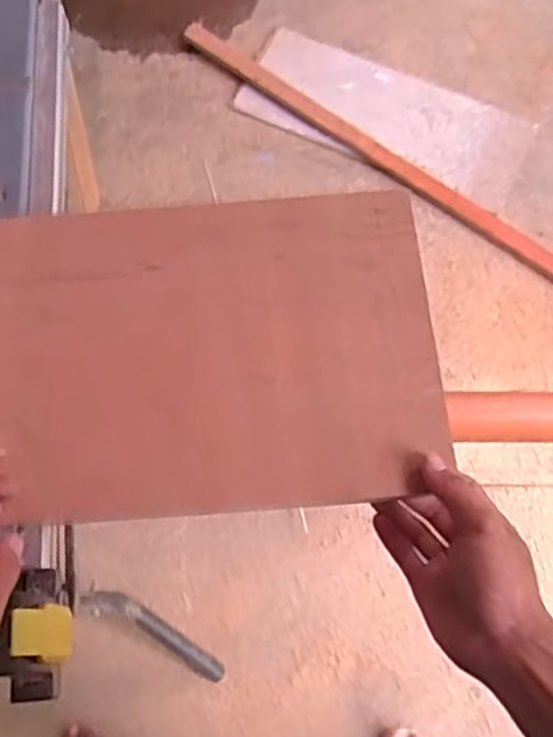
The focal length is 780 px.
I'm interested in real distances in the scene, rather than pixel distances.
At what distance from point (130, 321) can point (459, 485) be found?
0.267 meters

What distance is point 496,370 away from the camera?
1.561 m

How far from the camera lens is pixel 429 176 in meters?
1.717

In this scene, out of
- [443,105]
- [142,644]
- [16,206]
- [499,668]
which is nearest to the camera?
[499,668]

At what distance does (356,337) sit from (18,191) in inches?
12.70

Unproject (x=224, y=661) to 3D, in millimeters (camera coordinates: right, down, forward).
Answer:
(-89, 501, 1328)

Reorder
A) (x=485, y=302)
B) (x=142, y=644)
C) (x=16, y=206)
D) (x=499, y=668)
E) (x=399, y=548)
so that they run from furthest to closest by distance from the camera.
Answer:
1. (x=485, y=302)
2. (x=142, y=644)
3. (x=16, y=206)
4. (x=399, y=548)
5. (x=499, y=668)

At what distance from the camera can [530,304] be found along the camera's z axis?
1610 mm

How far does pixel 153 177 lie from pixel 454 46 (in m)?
0.827

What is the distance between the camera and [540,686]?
18.06 inches

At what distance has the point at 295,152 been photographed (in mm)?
1743

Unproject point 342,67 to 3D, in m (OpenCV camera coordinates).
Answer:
(0.155, -0.711, 1.835)

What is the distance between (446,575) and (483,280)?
119.3cm

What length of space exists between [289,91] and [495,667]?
1530 millimetres

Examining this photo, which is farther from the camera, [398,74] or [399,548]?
[398,74]

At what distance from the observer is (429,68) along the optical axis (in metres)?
1.893

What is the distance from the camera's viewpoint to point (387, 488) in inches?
21.71

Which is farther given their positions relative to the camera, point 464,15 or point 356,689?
point 464,15

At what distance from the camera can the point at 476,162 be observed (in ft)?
5.800

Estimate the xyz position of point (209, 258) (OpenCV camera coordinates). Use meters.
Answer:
(-0.053, -0.086, 0.605)

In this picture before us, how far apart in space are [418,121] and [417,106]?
4.3cm

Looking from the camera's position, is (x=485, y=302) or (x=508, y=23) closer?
(x=485, y=302)

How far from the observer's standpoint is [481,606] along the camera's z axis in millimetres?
485
